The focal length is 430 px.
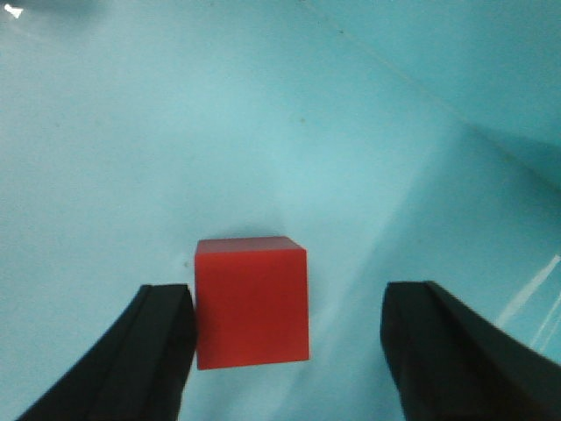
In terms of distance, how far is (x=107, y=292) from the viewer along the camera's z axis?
17.4 cm

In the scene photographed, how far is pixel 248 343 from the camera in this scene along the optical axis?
0.462 ft

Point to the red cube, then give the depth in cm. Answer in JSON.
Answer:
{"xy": [252, 303], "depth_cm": 14.1}

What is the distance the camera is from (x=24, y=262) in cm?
16.8

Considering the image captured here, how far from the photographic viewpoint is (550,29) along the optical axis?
0.410 ft

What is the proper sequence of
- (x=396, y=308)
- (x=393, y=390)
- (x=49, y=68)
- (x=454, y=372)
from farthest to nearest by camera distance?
(x=393, y=390) > (x=49, y=68) > (x=396, y=308) > (x=454, y=372)

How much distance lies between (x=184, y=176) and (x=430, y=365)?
4.85 inches

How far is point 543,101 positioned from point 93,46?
167 millimetres

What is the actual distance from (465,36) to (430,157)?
60mm

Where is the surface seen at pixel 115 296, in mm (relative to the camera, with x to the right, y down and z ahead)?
(-66, 41, 174)

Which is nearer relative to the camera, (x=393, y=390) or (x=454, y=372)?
(x=454, y=372)

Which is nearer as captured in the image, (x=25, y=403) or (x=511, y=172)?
(x=25, y=403)

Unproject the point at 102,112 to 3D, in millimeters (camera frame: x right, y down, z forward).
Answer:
(-70, -32, 171)

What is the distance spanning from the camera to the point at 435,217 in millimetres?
195

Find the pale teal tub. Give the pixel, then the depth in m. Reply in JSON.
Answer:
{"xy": [176, 132], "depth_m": 0.176}

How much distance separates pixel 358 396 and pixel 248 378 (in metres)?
0.050

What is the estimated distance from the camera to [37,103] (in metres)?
0.167

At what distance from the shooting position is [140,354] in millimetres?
83

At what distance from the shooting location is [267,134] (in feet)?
0.595
